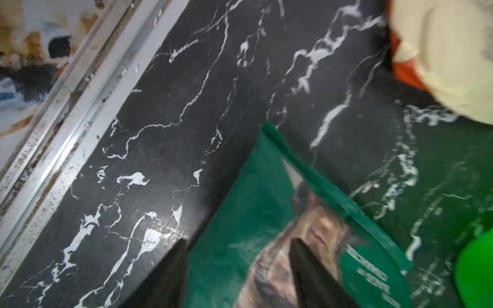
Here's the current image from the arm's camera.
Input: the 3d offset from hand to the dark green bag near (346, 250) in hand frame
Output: right 0.086m; down 0.044m; forward 0.028m
